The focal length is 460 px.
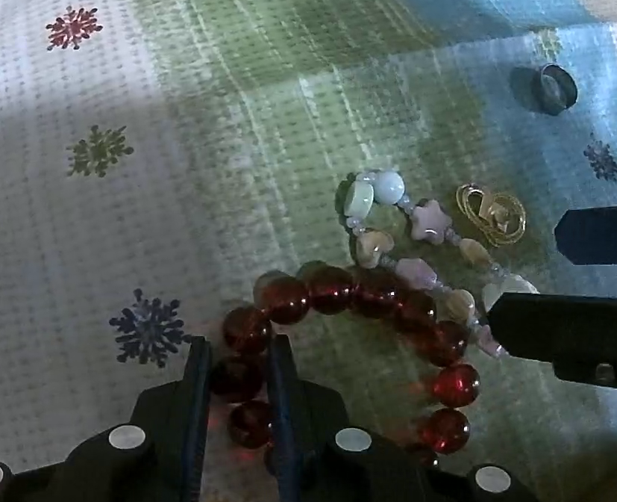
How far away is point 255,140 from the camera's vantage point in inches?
5.44

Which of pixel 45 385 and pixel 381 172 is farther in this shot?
pixel 381 172

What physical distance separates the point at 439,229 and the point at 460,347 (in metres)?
0.037

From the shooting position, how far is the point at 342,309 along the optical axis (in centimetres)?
12.8

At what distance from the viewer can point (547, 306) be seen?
98 millimetres

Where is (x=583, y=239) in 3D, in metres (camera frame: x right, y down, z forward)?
(0.091, -0.003, 0.131)

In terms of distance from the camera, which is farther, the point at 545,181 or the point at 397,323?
the point at 545,181

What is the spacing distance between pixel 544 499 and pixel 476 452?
0.036 metres

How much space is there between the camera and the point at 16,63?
133 millimetres

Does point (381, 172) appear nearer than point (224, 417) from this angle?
No

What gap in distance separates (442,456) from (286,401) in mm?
63

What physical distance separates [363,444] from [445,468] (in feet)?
0.199

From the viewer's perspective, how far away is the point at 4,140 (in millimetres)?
124

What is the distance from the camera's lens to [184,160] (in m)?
0.132

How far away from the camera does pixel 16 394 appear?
10.4cm

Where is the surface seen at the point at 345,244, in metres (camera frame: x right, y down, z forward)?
(0.011, -0.002, 0.134)

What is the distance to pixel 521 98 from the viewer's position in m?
0.163

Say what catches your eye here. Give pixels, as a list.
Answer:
- pastel bead bracelet (417,235)
- silver ring (553,90)
- red bead bracelet (350,295)
